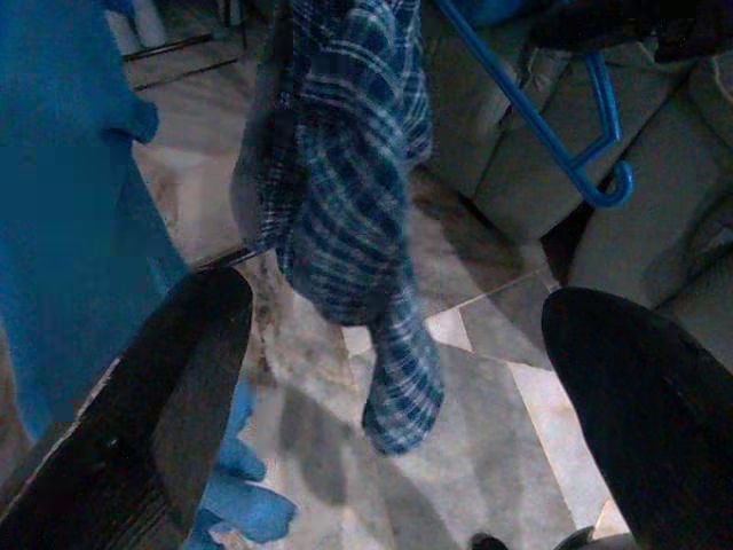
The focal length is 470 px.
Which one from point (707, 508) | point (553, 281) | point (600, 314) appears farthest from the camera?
point (553, 281)

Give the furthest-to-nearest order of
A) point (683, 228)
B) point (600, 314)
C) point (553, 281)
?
point (553, 281), point (683, 228), point (600, 314)

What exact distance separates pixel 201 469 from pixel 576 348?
7.2 cm

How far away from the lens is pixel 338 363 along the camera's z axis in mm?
870

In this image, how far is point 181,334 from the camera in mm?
72

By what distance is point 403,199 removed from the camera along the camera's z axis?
23.4cm

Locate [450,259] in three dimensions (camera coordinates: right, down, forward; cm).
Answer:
(17.6, -3.4, 101.6)

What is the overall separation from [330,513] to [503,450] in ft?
1.058

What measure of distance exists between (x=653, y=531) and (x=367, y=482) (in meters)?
0.771

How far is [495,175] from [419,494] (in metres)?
0.617

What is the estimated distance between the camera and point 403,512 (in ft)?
2.476

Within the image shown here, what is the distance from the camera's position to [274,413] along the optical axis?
813 mm

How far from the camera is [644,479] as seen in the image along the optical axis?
69 mm

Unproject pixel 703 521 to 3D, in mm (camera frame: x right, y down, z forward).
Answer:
(44, 32, 60)

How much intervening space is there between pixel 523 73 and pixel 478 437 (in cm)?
63.0

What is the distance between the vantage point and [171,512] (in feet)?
0.216

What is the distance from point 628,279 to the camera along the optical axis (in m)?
0.832

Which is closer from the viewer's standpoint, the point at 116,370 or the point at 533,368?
the point at 116,370

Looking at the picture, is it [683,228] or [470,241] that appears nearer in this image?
[683,228]

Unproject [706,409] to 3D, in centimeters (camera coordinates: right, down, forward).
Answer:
(4.4, 1.8, 6.1)

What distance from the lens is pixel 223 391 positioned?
8.6 cm

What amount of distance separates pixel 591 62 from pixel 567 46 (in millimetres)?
19
